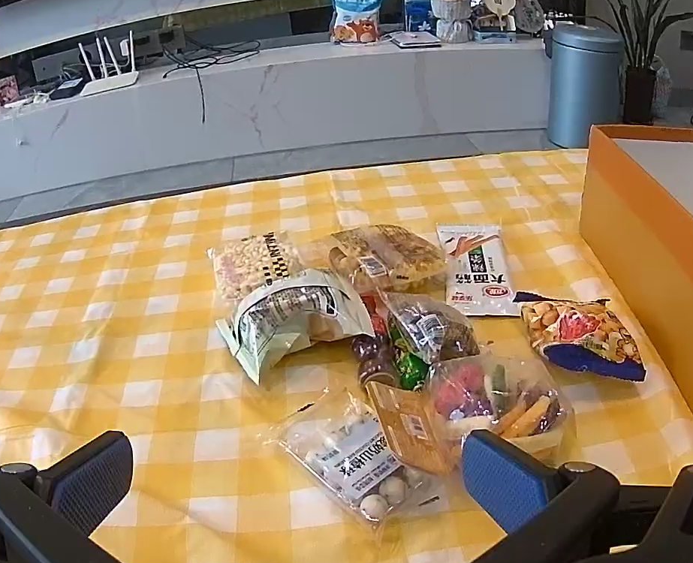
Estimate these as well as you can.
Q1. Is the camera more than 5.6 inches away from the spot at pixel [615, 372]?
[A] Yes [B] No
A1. A

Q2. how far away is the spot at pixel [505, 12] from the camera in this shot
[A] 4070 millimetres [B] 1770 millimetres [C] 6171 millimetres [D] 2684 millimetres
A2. B

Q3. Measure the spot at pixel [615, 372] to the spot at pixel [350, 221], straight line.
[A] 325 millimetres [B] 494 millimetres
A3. A

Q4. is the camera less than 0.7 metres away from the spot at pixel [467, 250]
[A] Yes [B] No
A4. A

